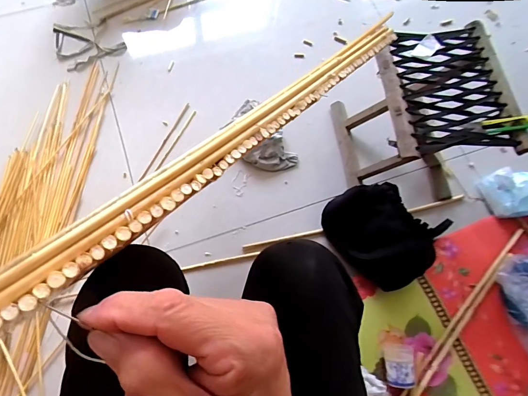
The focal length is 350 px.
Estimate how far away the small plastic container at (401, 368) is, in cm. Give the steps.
Edge pixels: (398, 343), (401, 388)
True size ≈ 9.4 cm
Size in the image = √((401 - 398)² + (388 - 343)²) = 45 px
Depth = focal length × true size / size in the image = 350 × 9.4 / 45 = 73.1 cm
